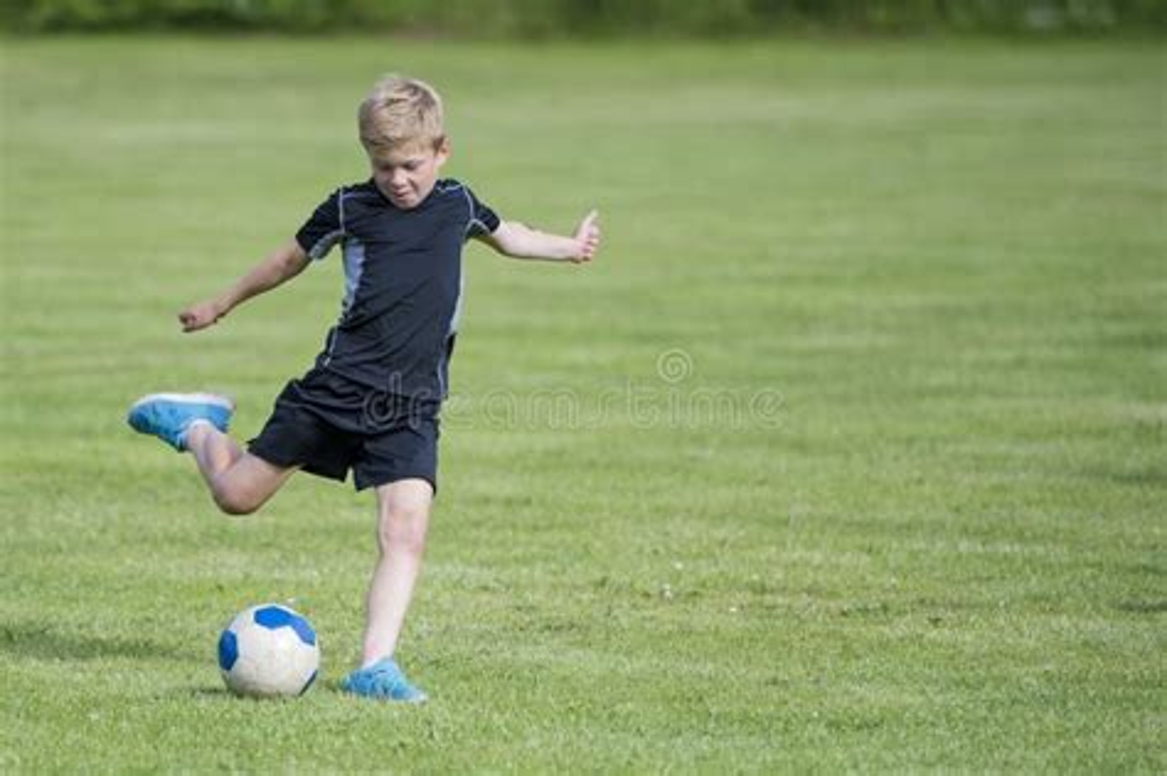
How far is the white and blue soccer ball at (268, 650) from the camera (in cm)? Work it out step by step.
Endpoints: (216, 651), (321, 652)
Physical size ≈ 32.4 cm
Apparent size = √((321 − 216)² + (652 − 651)²) = 105 px
Focal length ≈ 4930 px
Depth = focal length × physical size / apparent size = 4930 × 32.4 / 105 = 1521.3 cm
